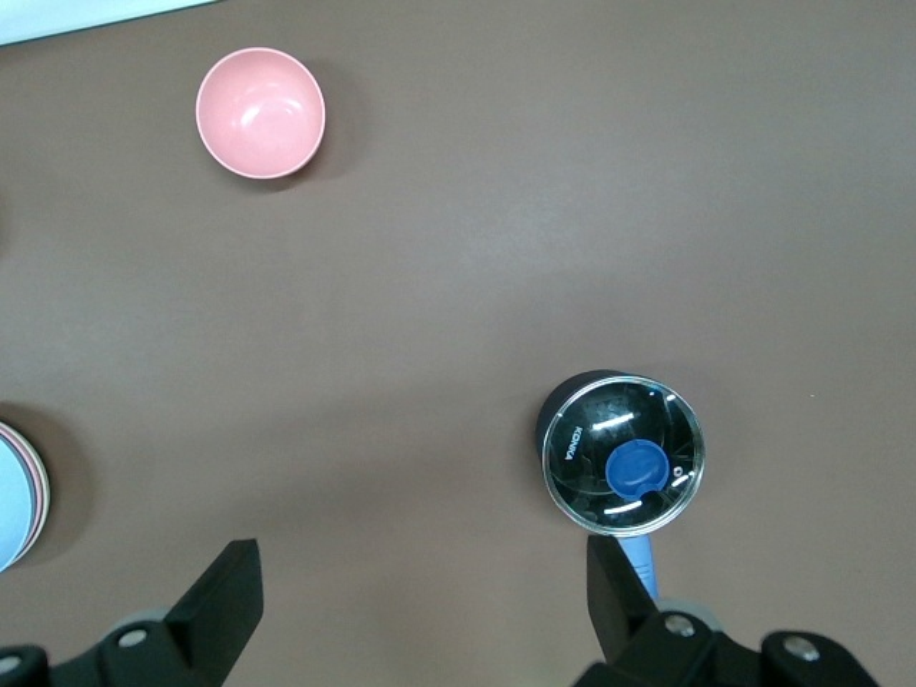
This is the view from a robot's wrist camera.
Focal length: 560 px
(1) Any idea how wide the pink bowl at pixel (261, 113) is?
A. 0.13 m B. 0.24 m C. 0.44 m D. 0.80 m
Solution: A
